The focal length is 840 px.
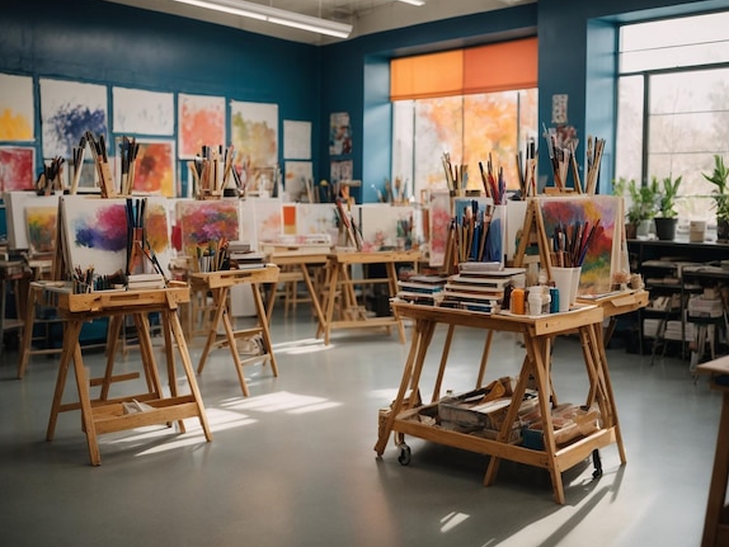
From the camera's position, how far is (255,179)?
420 inches

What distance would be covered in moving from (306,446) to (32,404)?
2223 mm

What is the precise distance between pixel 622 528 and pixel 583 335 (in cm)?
120

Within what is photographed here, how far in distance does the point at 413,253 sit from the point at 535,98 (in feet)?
8.94

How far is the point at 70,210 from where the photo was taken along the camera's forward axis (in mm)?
5094

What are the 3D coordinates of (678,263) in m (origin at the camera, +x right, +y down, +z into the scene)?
(2.83, -0.09, 7.52)

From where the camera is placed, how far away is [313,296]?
8395 mm

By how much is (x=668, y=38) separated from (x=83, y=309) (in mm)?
6495

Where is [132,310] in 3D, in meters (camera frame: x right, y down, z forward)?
(-1.36, 0.22, 4.95)

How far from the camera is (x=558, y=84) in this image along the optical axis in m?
8.83

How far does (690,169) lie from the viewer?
8440mm

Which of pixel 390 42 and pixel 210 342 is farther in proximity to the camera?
pixel 390 42

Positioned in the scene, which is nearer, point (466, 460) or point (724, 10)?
point (466, 460)

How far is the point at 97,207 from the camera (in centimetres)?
518

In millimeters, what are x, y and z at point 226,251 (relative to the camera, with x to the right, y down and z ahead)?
(-1045, -164, 6390)

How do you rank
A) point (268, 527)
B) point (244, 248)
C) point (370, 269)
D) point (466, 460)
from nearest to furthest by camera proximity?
point (268, 527) → point (466, 460) → point (244, 248) → point (370, 269)

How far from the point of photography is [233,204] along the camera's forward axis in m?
6.82

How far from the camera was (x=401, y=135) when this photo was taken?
11.8 meters

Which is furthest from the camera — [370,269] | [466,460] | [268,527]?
[370,269]

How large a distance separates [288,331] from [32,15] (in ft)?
14.0

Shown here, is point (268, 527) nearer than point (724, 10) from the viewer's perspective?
Yes

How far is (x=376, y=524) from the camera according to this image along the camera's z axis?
376 cm

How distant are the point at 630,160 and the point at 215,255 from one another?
190 inches
